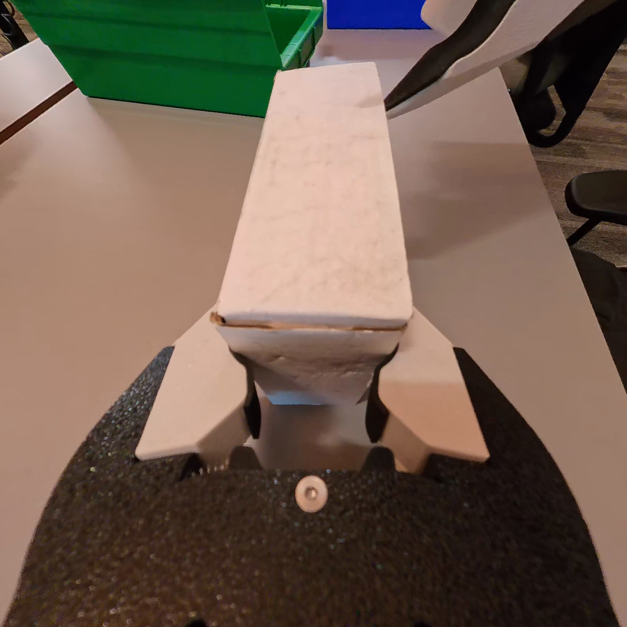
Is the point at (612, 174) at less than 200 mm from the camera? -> no
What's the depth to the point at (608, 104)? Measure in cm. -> around 183.6 cm
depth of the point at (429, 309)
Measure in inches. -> around 7.5 in
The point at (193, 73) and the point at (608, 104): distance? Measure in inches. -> around 115.5 in
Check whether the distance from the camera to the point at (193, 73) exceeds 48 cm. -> no
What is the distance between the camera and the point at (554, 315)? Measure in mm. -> around 189 mm
